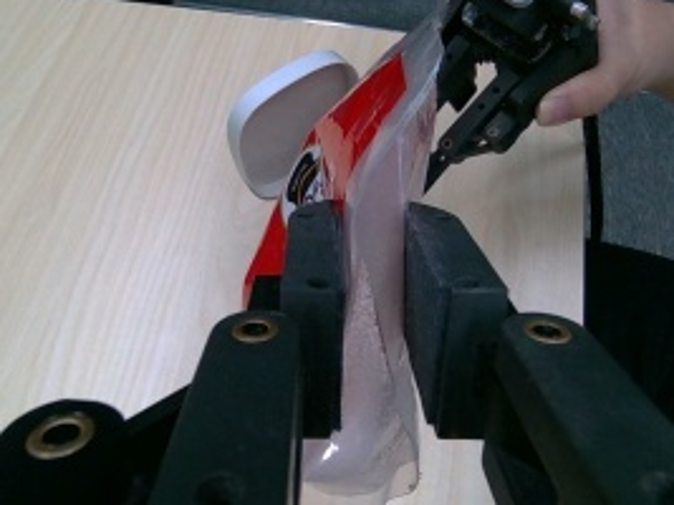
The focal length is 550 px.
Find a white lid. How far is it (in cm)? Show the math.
Pixel: (276, 114)
Edges: (240, 173), (324, 50)
Size in pixels = √((324 - 240)² + (173 - 50)²) = 149 px
Real size ≈ 7.2 cm
Depth = focal length × real size / size in pixels = 550 × 7.2 / 149 = 26.6 cm
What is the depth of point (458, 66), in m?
0.277
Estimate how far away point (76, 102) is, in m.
0.485
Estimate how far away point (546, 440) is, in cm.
6.3
